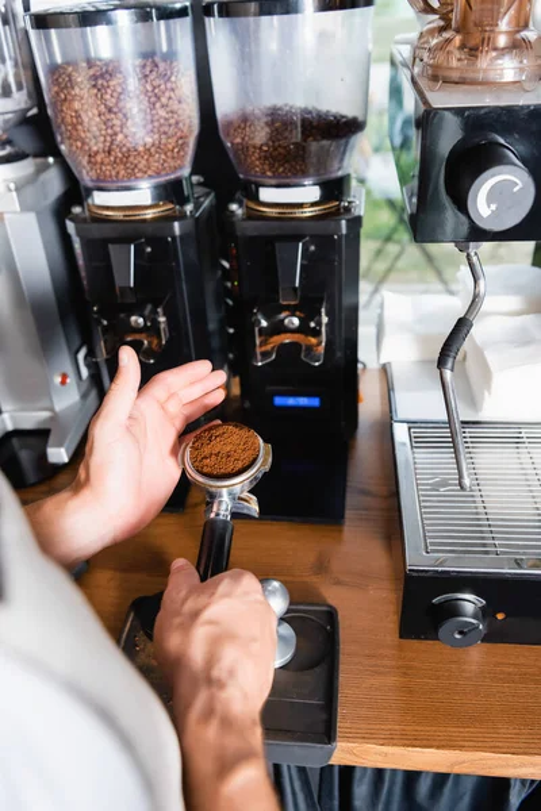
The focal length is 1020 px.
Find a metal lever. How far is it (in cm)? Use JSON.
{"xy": [452, 356], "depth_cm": 82.2}
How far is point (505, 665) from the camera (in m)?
0.845
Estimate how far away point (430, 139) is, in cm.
75.4
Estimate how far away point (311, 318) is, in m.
0.968
